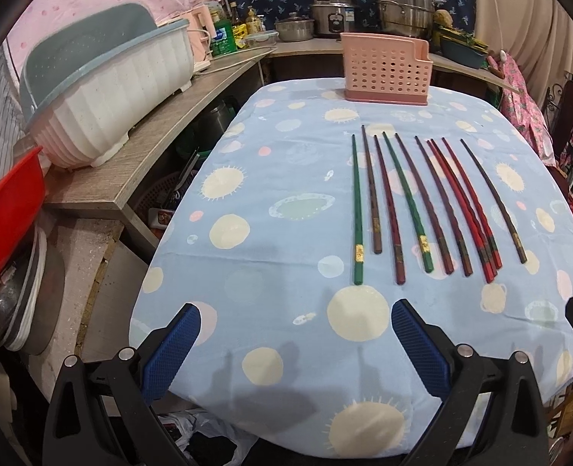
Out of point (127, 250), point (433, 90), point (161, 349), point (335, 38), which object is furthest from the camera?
point (335, 38)

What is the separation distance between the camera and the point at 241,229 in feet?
0.850

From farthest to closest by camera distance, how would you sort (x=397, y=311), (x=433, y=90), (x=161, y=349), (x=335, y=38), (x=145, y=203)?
(x=335, y=38)
(x=145, y=203)
(x=433, y=90)
(x=397, y=311)
(x=161, y=349)

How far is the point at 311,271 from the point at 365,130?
253 millimetres

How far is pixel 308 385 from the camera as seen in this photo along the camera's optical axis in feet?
0.516

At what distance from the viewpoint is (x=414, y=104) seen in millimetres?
385

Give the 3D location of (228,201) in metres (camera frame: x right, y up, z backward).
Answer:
(-0.073, 0.039, -0.289)

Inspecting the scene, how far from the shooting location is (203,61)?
1.890 feet

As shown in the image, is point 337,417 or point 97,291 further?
point 97,291

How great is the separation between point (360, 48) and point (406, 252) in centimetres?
37.5

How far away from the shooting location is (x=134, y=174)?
0.262 m

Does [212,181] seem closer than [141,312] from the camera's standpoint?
No

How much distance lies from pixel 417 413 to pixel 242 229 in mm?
252

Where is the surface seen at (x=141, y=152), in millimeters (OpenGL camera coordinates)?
(-223, 123, -294)

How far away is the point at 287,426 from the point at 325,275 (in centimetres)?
14.1

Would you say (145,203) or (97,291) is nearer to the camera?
(97,291)

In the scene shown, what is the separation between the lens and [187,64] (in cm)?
40.5

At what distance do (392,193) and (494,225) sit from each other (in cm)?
14.3

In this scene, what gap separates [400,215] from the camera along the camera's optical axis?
23.4 centimetres

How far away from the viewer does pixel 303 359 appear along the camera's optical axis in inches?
6.71

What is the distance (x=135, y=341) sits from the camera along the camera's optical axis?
0.643 ft

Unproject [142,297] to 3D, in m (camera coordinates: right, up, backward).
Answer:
(-0.166, -0.074, -0.226)

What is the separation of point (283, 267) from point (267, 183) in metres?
0.121
